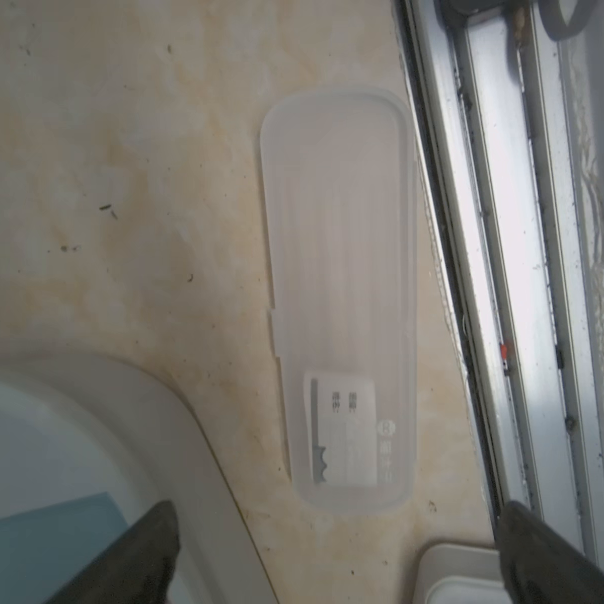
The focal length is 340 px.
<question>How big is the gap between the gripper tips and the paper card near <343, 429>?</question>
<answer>0.099 m</answer>
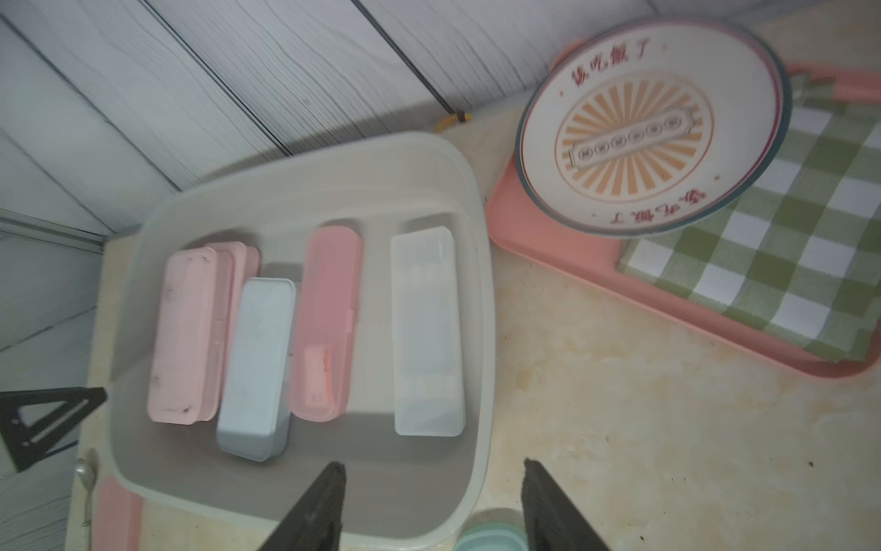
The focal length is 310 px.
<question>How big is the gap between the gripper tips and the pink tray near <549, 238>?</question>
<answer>0.267 m</answer>
